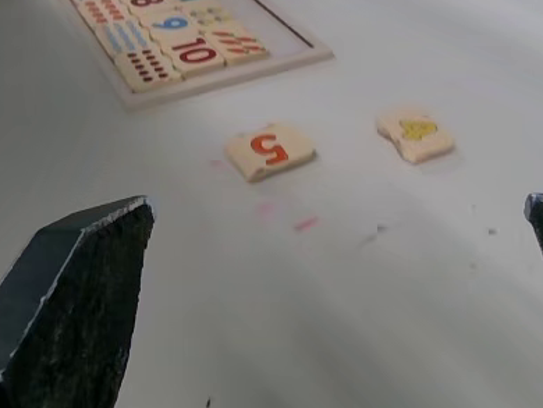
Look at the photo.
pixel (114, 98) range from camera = 0.29 m
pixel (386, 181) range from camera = 0.25 m
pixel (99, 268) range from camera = 0.08 m
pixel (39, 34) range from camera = 0.33 m
